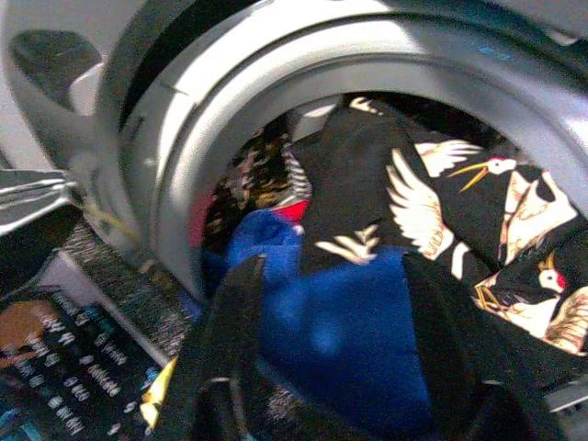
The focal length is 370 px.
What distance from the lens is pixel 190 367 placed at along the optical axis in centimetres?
7.1

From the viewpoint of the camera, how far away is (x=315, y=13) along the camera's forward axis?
0.29m

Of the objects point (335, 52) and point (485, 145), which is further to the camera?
point (485, 145)

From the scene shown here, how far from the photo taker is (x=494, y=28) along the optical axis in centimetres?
27.0

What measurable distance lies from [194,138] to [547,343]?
0.996ft

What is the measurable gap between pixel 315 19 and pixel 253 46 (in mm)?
53

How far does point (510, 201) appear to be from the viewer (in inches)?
12.20

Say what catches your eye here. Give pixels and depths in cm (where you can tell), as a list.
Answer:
- black crane-print garment (440,201): 33.2 cm
- steel drum (185,156): 30.4 cm
- blue cloth (341,340)

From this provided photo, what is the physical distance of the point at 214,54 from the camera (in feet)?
0.96

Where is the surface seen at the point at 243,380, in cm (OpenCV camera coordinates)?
(-0.9, 3.3, 7.3)

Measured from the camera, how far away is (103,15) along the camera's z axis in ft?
0.71

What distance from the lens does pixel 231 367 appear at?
0.236ft

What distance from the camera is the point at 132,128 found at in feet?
0.95

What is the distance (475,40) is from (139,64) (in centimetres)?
24.8

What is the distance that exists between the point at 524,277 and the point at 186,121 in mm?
292

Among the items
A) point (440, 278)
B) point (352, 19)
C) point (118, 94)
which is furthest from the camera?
point (352, 19)

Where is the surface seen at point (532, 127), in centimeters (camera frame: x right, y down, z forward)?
(19.2, -7.0, 29.4)

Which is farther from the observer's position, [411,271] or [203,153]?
[203,153]
